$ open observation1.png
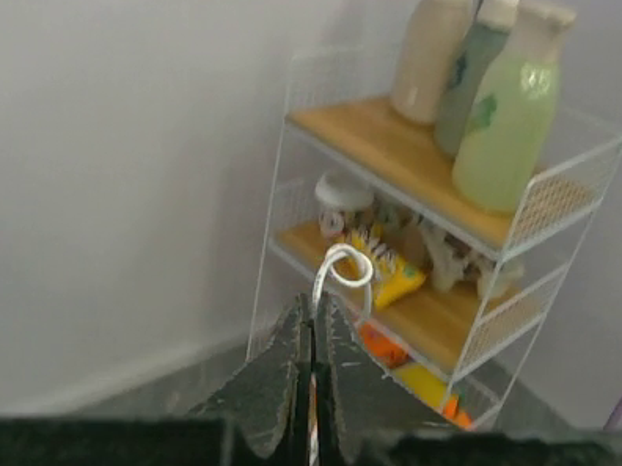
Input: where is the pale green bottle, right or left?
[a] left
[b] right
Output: [b] right
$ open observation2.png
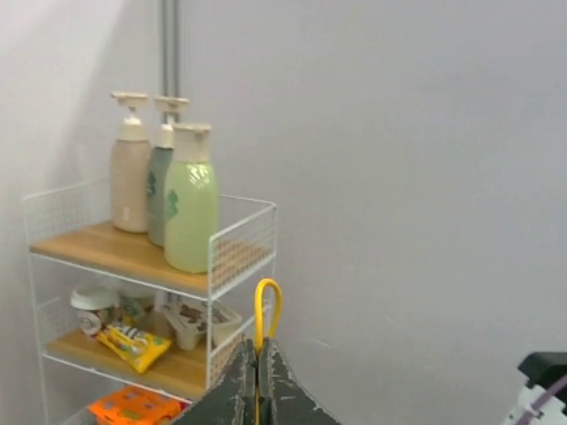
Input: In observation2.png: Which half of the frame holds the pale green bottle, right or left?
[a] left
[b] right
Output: [a] left
